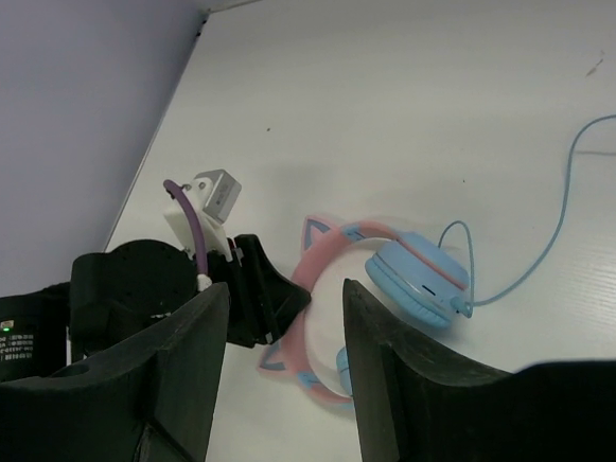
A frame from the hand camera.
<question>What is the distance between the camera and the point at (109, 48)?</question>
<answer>725 millimeters</answer>
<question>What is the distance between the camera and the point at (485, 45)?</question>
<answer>439 millimeters</answer>
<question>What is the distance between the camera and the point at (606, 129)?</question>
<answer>345 millimeters</answer>
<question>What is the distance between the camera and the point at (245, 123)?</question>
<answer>612 millimeters</answer>
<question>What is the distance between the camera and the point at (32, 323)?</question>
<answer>264 millimeters</answer>
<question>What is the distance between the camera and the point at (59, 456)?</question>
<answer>51 millimeters</answer>
